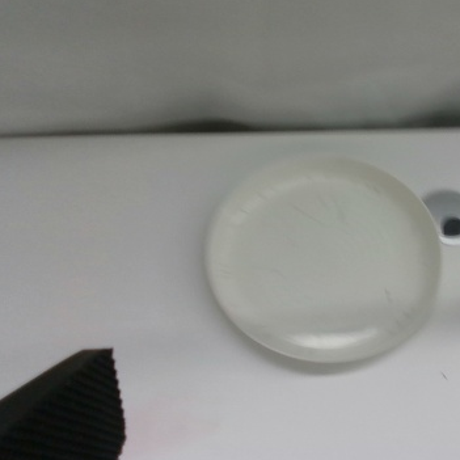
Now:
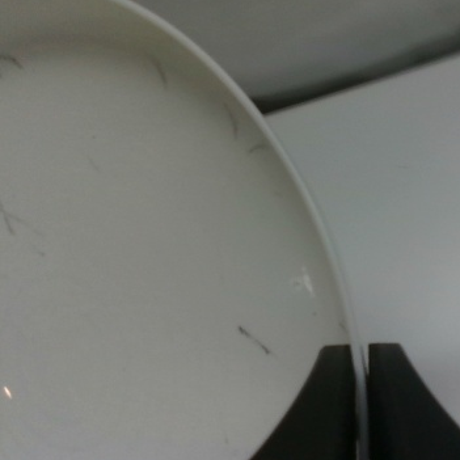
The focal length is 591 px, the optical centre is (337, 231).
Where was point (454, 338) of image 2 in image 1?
[369, 296]
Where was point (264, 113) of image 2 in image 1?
[255, 131]
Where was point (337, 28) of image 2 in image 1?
[324, 89]
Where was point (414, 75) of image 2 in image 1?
[368, 133]
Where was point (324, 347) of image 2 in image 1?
on the gripper
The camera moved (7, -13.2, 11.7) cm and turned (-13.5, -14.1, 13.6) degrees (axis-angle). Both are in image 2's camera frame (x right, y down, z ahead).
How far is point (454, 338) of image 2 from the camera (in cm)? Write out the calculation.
Match in image 1: (369, 296)
Lens distortion: small
Without the rotation = (369, 296) rotated by (13.5, 14.1, -13.6) degrees = (518, 129)
Shift in y = 129 − 338 = -209 px
Pixels from centre = 129 − 231 = -102 px
Depth = (focal length × move down − pixels from centre × move ahead) ÷ shift = (591 × (-13.2) − (-102) × 11.7) ÷ (-209) = (-7801.2 − (-1193.4)) ÷ (-209) = -6607.8 ÷ (-209) = 31.6 cm
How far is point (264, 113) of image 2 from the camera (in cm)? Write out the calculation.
Match in image 1: (255, 131)
Lens distortion: small
Without the rotation = (255, 131) rotated by (13.5, 14.1, -13.6) degrees = (360, -12)
Shift in y = -12 − 113 = -125 px
Pixels from centre = -12 − 231 = -243 px
Depth = (focal length × move down − pixels from centre × move ahead) ÷ shift = (591 × (-13.2) − (-243) × 11.7) ÷ (-125) = (-7801.2 − (-2843.1)) ÷ (-125) = -4958.1 ÷ (-125) = 39.7 cm
